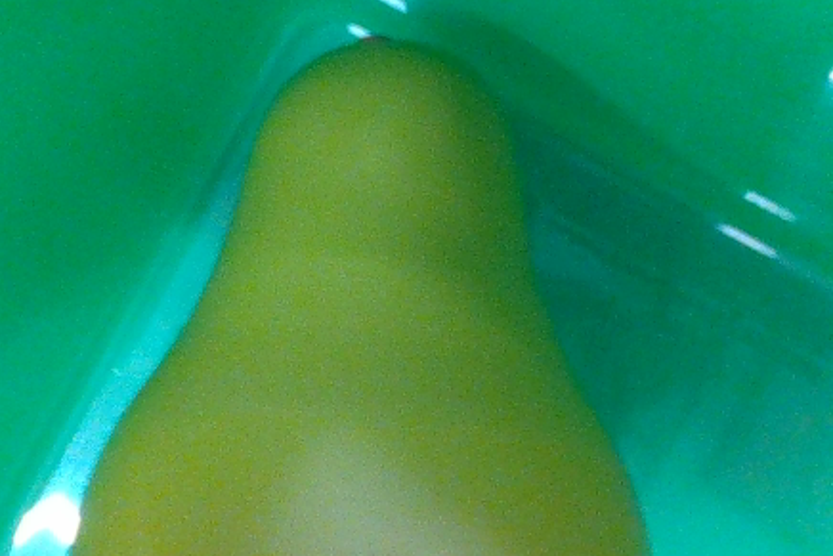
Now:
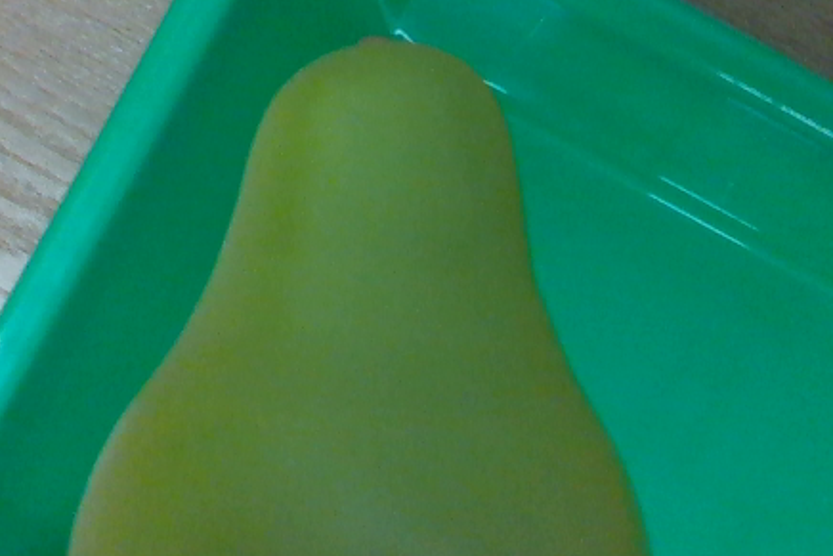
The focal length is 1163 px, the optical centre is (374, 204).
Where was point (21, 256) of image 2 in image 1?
out of view
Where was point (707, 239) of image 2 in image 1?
out of view
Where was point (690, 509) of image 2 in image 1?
out of view
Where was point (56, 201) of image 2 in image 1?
out of view
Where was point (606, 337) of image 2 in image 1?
out of view
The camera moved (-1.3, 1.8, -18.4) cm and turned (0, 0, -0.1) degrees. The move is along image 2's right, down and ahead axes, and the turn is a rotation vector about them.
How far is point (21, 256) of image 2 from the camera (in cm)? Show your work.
In image 1: out of view, so can't triangulate
Depth ≈ 39.0 cm
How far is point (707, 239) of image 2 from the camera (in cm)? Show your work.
In image 1: out of view, so can't triangulate
Depth ≈ 37.6 cm
